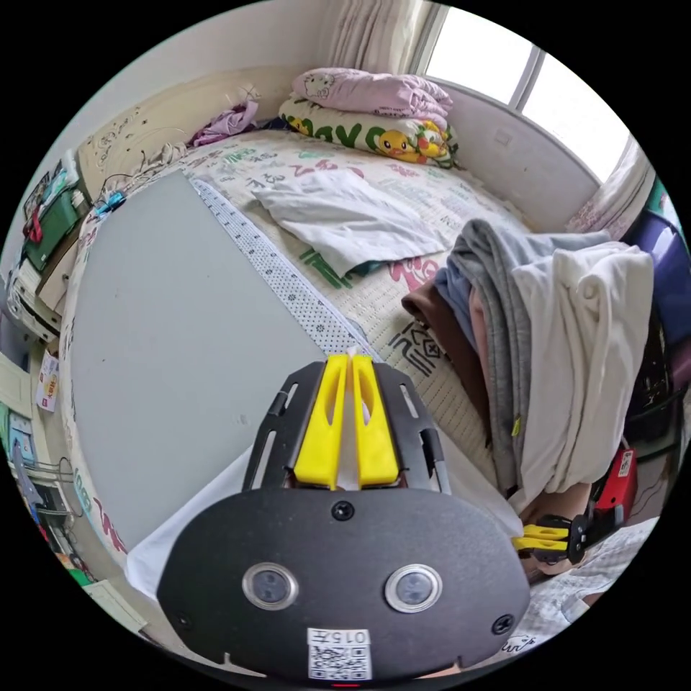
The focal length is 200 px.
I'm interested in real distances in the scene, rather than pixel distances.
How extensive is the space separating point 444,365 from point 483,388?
0.075 m

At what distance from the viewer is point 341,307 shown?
1.023 feet

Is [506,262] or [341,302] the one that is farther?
[341,302]

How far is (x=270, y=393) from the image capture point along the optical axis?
0.794 feet

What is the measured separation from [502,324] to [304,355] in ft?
0.849

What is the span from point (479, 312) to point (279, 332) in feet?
0.921

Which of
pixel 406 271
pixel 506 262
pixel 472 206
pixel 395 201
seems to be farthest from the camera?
pixel 472 206

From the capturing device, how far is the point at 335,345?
0.926 feet

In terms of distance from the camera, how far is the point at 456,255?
0.243 m

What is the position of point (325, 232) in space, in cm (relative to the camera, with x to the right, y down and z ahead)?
(-4.1, -22.2, 33.6)

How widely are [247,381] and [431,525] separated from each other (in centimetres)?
25.5

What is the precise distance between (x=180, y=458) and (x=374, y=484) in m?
0.280

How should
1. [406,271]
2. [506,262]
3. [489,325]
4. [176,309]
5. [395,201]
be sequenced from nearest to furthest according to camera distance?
[506,262]
[489,325]
[176,309]
[406,271]
[395,201]

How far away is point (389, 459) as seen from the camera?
2.54 inches

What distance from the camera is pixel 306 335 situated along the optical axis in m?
0.281

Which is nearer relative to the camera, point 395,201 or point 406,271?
point 406,271

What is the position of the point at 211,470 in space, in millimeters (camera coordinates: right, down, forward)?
(-171, 148, 191)

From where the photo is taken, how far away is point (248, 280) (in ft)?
0.993

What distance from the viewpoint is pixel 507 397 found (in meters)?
0.221

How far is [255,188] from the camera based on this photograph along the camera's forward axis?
437 millimetres

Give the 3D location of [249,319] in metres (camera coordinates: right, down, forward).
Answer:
(-0.146, -0.048, 0.277)

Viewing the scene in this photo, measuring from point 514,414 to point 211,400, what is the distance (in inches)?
15.95

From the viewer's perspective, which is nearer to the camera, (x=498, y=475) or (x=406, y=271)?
(x=498, y=475)
